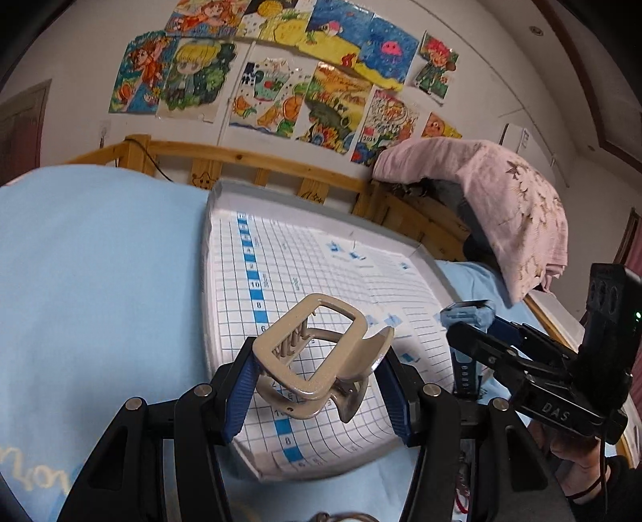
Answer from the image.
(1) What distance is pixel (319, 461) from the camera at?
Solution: 4.7 inches
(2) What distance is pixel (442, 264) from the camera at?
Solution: 18.3 inches
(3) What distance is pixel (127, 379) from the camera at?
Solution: 4.0 inches
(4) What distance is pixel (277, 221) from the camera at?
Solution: 10.8 inches
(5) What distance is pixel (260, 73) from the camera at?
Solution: 26.8 inches
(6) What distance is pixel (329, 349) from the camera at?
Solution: 7.4 inches
